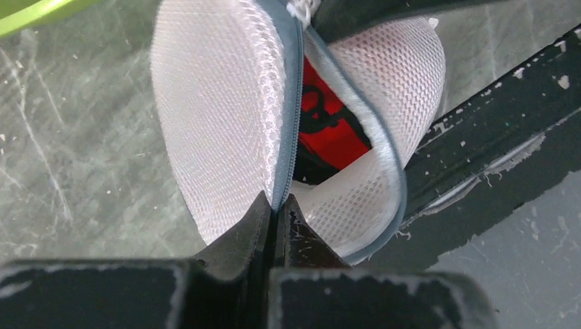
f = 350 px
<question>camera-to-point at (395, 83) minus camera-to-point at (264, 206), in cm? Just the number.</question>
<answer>3.9</answer>
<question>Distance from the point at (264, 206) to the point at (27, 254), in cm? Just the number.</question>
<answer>33.4</answer>
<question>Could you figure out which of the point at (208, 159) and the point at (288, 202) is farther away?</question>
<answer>point at (208, 159)</answer>
